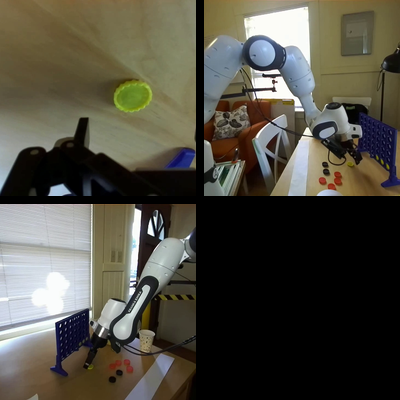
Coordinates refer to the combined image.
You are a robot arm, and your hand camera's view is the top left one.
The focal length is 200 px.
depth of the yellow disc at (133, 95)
6.5 inches
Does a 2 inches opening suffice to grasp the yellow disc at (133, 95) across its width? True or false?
true
